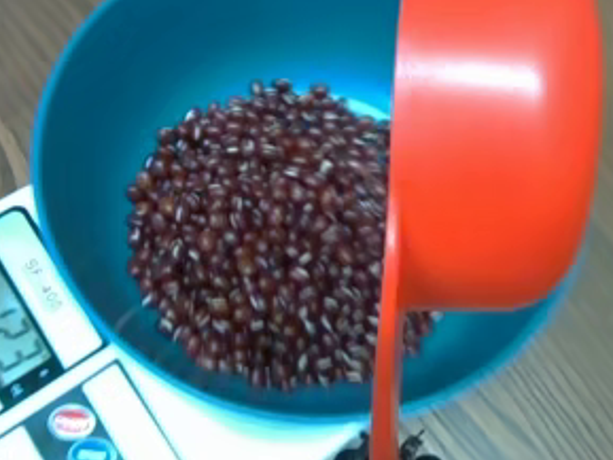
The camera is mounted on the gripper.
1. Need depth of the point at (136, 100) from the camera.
25.5 centimetres, roughly.
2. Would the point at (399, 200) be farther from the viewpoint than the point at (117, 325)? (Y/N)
N.
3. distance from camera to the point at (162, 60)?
It's roughly 25.6 centimetres from the lens.
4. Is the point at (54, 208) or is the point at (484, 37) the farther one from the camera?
The point at (54, 208), by depth.
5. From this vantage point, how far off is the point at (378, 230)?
The depth is 26.0 centimetres.
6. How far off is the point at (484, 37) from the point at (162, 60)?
About 18.6 centimetres, straight-line.
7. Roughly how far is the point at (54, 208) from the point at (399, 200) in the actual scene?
Roughly 13.9 centimetres.
